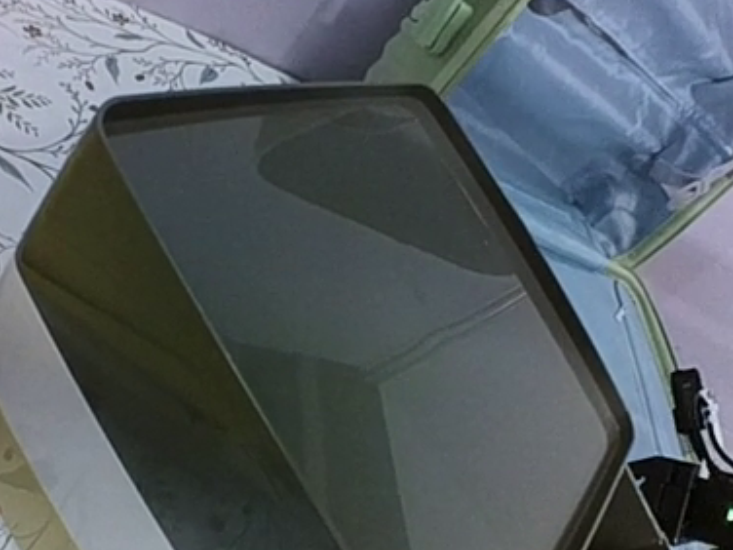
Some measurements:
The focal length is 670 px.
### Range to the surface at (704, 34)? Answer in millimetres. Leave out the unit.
630

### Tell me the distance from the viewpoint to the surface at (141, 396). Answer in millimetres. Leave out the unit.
176

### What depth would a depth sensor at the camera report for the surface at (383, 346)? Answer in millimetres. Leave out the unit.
215

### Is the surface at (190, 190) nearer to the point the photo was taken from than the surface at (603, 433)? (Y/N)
Y

